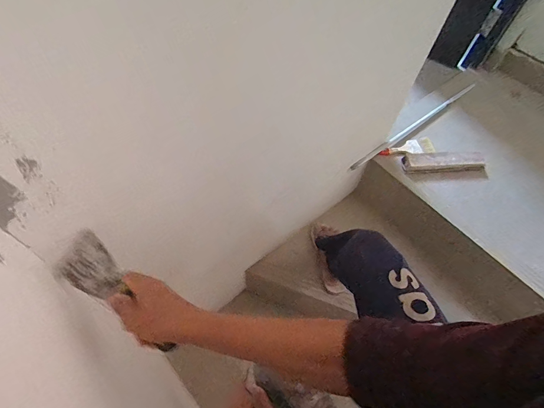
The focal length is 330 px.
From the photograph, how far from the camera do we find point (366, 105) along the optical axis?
2.944ft

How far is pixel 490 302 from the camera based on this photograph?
909 mm

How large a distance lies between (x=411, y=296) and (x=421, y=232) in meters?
0.517

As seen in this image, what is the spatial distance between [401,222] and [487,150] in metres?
0.319

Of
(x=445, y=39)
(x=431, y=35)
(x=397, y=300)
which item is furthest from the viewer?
(x=445, y=39)

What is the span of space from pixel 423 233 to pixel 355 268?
19.79 inches

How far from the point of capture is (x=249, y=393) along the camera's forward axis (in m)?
0.541

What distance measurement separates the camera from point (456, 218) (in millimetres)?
879

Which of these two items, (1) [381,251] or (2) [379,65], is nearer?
(1) [381,251]

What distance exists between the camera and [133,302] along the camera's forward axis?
39.2 centimetres

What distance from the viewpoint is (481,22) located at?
3.155 feet

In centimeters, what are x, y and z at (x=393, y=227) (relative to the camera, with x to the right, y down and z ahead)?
(38.4, 7.3, 103.8)

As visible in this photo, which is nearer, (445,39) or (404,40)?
(404,40)

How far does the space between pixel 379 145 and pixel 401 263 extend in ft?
1.636

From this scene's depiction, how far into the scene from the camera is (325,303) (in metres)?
0.966

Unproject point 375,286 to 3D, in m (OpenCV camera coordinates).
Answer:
(0.176, 0.139, 0.557)

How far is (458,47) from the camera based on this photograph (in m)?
1.066

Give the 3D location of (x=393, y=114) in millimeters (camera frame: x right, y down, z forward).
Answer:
(337, -250, 912)

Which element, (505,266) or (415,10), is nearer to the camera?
(415,10)

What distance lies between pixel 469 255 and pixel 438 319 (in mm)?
475

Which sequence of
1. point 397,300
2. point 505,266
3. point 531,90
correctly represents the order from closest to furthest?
point 397,300, point 505,266, point 531,90

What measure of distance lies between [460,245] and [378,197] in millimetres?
257

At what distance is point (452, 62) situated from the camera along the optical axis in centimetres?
112.1
